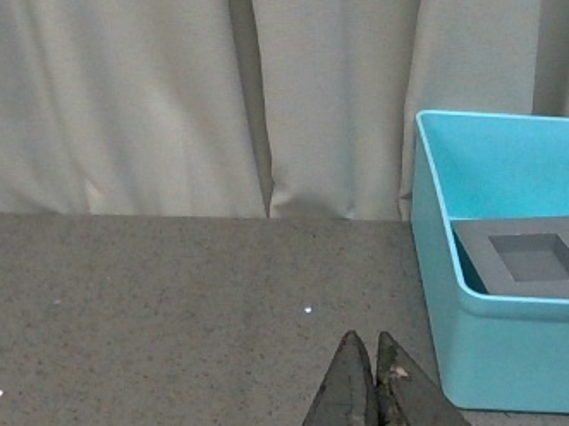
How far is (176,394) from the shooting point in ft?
1.444

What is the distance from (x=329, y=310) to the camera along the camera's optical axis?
0.515 metres

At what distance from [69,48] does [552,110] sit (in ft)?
1.331

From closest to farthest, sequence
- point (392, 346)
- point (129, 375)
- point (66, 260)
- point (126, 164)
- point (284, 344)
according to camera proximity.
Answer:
point (392, 346)
point (129, 375)
point (284, 344)
point (66, 260)
point (126, 164)

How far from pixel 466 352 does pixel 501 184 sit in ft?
0.812

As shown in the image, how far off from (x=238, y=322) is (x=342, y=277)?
0.099m

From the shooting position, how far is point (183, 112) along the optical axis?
57.3cm

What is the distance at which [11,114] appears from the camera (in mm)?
568

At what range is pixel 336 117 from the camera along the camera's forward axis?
0.558 meters

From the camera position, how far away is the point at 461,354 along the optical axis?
40.0cm

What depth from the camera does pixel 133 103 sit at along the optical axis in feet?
1.880

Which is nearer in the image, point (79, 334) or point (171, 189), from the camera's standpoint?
point (79, 334)

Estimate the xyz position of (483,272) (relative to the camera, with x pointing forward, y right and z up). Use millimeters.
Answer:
(421, 123, -37)

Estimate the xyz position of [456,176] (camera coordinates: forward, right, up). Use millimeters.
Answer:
(600, 150, 32)

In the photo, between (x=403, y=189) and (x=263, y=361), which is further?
(x=403, y=189)

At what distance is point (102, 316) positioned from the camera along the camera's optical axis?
50.3 cm

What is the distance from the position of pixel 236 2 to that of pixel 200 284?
0.219 m

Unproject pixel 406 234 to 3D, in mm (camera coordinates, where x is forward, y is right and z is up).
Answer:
(606, 108, -19)

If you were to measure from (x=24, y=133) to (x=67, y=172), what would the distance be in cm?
5.0

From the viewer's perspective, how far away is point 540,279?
0.433 m

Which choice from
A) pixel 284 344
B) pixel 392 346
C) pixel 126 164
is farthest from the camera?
pixel 126 164

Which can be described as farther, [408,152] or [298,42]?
[408,152]

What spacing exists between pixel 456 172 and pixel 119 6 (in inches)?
12.22
